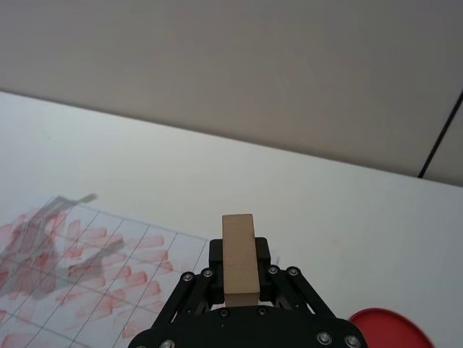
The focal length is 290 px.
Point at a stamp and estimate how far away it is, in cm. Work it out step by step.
Pixel: (239, 254)
Opposite edges: (222, 260), (258, 260)
Span in the image = 258 - 222 = 36 px
True span: about 1.8 cm
Depth = focal length * true span / span in the image = 290 * 1.8 / 36 = 14.5 cm
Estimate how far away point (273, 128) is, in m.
0.398
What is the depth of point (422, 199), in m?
0.319
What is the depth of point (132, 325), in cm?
24.3
